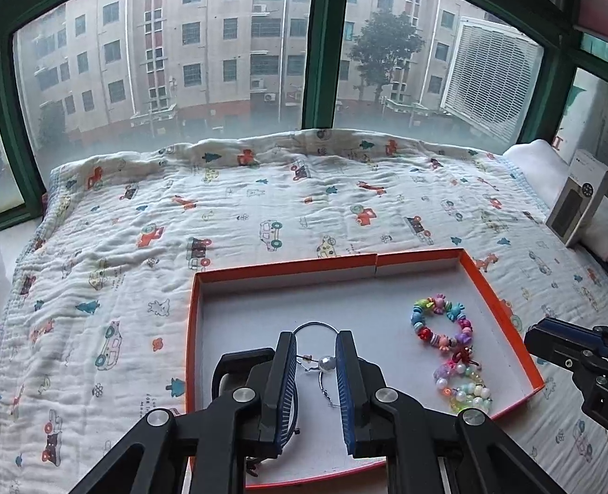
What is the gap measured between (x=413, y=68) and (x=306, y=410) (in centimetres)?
59.8

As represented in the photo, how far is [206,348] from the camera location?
0.24 metres

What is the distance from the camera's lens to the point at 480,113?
559 millimetres

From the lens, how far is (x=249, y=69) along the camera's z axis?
0.42 m

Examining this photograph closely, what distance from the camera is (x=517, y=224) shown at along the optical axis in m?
0.42

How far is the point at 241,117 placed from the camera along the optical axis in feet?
1.57

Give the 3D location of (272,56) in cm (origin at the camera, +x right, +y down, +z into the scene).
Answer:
(-5.8, -32.8, 41.3)

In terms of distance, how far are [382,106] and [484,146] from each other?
341mm

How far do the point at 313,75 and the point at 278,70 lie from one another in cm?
6.3

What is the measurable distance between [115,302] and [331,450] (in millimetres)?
266

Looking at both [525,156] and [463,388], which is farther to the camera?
[525,156]

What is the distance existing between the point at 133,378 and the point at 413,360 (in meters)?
0.26

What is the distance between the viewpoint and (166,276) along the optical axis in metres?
0.30

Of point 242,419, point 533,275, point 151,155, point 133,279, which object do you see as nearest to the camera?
point 242,419

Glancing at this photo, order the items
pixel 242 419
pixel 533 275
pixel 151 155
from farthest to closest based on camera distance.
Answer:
pixel 151 155 > pixel 533 275 > pixel 242 419

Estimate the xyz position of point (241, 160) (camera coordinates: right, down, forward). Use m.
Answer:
(-0.108, -0.150, 0.473)

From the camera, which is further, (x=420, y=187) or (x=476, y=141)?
(x=476, y=141)

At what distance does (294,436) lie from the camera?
185 millimetres

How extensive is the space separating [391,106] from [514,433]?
0.58m

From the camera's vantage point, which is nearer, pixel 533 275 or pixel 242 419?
pixel 242 419

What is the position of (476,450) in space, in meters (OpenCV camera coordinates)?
(0.042, 0.050, 0.048)

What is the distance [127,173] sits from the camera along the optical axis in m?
0.42

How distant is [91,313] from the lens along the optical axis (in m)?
0.25
